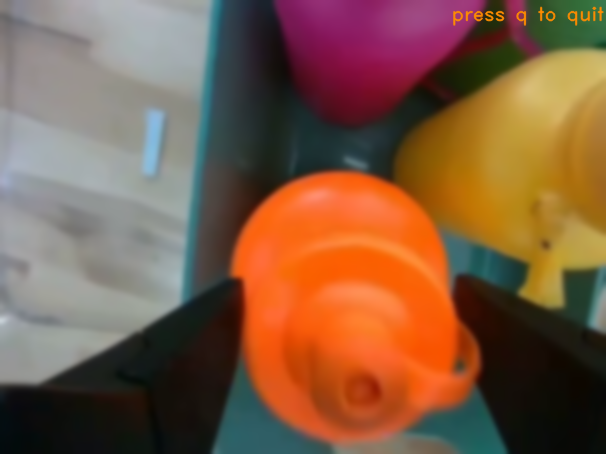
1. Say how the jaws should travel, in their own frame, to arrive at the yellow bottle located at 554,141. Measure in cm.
right: 5.5 centimetres, up: 3.8 centimetres and forward: 2.2 centimetres
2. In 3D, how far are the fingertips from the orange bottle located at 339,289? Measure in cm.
2.2 centimetres
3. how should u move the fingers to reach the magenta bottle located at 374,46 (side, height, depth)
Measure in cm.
right: 0.6 centimetres, up: 6.3 centimetres and forward: 4.6 centimetres
